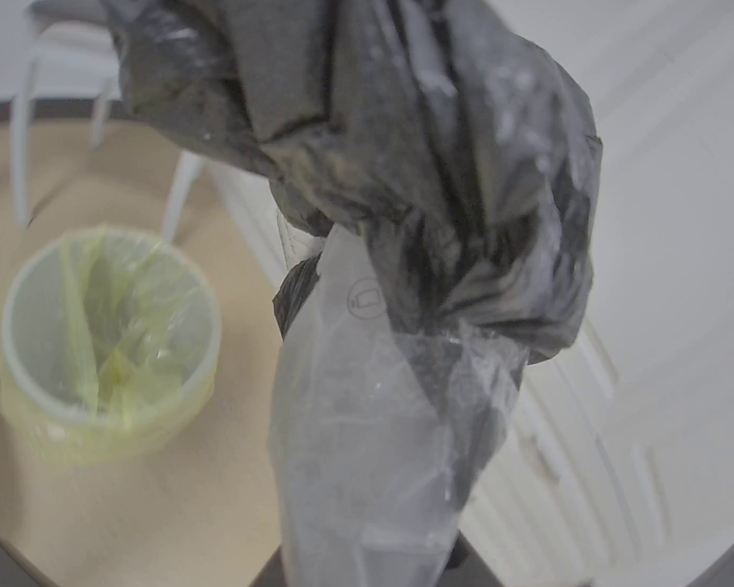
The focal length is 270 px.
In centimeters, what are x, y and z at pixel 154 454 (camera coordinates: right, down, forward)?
(-33.2, 24.1, 31.6)

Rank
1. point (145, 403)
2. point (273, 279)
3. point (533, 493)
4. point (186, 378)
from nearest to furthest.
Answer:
point (145, 403), point (186, 378), point (533, 493), point (273, 279)

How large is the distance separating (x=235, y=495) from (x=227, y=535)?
0.219ft

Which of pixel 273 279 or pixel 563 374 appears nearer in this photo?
pixel 563 374

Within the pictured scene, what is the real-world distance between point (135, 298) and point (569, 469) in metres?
0.714

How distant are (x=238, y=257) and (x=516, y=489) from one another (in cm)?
84.0

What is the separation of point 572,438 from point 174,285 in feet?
2.042

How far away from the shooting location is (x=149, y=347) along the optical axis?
271mm

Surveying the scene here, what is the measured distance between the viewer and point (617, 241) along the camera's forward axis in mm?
297

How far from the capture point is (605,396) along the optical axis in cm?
32.2

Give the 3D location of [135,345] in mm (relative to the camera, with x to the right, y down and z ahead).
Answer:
(-299, 60, 286)

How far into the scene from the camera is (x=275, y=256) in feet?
2.152

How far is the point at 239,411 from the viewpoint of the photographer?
1.511 feet

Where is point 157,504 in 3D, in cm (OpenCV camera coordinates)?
(-31.1, 29.9, 27.0)

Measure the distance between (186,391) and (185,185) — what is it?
375 millimetres

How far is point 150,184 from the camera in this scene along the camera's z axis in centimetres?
62.9

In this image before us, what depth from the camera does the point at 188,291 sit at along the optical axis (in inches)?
11.36

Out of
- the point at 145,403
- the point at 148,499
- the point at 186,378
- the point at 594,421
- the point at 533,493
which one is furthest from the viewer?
the point at 533,493

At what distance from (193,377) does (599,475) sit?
622 millimetres

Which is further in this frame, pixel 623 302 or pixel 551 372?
pixel 551 372

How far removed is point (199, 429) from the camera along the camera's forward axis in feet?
1.279

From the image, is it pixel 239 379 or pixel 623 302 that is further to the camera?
pixel 239 379

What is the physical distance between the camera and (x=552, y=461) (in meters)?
0.367
